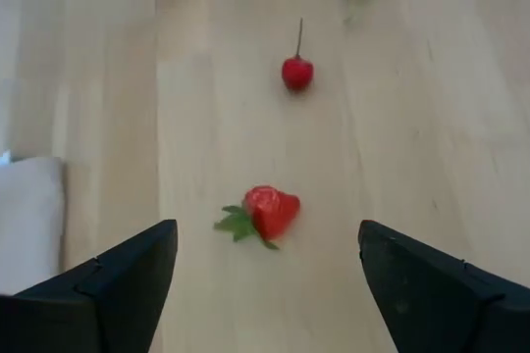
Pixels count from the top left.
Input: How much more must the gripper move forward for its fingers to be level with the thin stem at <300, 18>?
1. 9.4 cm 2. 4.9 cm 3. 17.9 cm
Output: 3
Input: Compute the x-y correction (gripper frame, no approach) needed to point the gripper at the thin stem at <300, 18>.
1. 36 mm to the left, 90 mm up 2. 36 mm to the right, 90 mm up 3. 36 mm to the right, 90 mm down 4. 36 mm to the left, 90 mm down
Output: 2
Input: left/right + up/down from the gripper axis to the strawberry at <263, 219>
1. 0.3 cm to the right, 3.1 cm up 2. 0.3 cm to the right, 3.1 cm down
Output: 2
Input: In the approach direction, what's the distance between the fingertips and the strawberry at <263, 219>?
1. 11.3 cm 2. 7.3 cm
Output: 2
